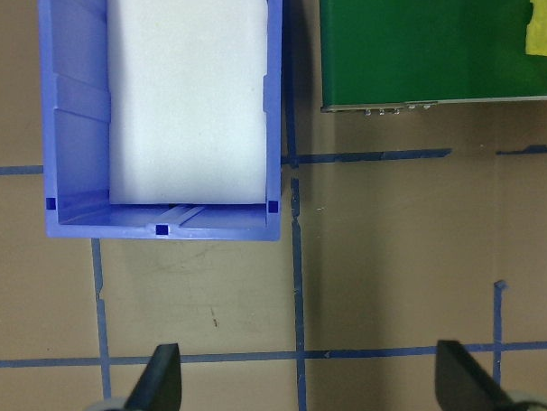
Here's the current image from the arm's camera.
Query: Tell me how far it is between the spot at (447, 39) and the spot at (18, 56). [inches] Round it. Just the number.
Result: 19
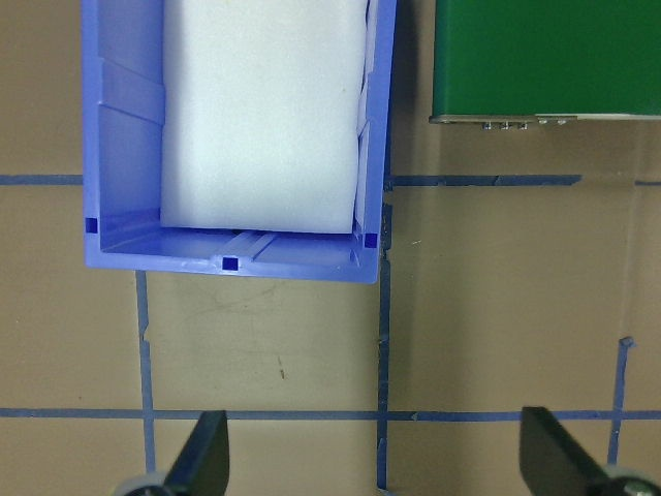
Query: Tell me how far it is between the spot at (311, 413) and the spot at (129, 273). [inches] Round it. Just the number.
Result: 9
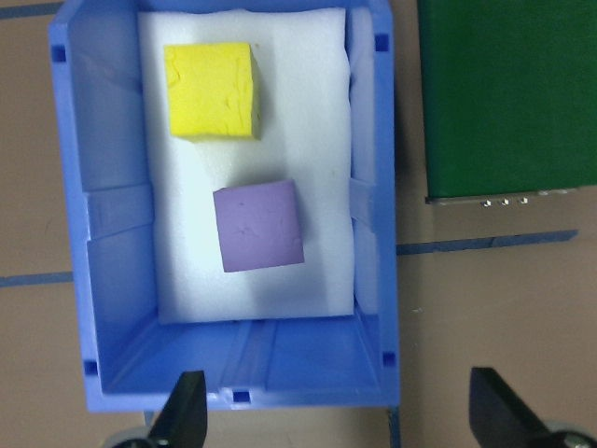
Query: Tell me how far it is between the spot at (36, 72) and the spot at (114, 89). [inches] Round it. Just the number.
Result: 5
